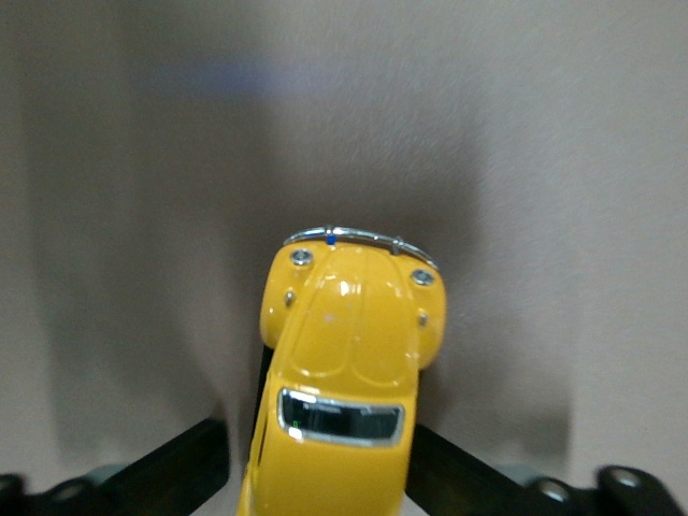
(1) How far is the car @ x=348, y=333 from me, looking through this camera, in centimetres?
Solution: 10.3
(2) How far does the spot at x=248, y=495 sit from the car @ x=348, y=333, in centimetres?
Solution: 4.8
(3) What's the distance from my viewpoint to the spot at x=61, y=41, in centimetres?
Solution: 11.7
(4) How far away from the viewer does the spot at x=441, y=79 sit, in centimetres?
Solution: 11.5
